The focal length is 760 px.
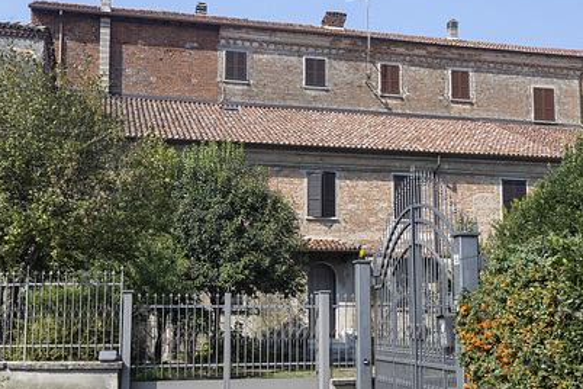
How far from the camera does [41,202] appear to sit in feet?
47.1

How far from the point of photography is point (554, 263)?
6.65 metres

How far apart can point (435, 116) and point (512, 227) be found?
12.0 m

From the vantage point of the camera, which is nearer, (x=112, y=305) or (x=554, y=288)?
(x=554, y=288)

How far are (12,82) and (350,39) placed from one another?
57.5ft

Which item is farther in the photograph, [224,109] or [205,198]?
[224,109]

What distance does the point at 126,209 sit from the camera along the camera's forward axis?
51.1 ft

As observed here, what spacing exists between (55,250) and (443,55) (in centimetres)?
2101

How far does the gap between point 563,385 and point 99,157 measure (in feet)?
38.0

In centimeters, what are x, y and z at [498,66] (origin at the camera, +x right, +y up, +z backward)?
(871, 542, -3172)

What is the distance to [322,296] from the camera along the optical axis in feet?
46.0

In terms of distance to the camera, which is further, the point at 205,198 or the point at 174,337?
the point at 205,198

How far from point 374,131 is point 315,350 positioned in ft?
48.0

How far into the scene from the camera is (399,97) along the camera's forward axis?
30915 mm

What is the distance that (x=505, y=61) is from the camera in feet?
104

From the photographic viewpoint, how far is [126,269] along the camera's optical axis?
17.3m

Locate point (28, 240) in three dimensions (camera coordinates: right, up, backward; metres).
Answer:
(-4.98, -0.88, -14.94)

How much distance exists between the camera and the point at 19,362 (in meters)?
13.4

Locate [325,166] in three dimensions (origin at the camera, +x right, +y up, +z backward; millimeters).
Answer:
(1152, 948, -25619)

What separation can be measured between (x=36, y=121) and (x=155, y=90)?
14338 millimetres

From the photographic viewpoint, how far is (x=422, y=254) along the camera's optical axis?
10.6 meters

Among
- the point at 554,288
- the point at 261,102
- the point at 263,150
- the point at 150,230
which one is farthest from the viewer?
the point at 261,102

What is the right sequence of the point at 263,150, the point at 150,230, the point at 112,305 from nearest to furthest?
1. the point at 112,305
2. the point at 150,230
3. the point at 263,150
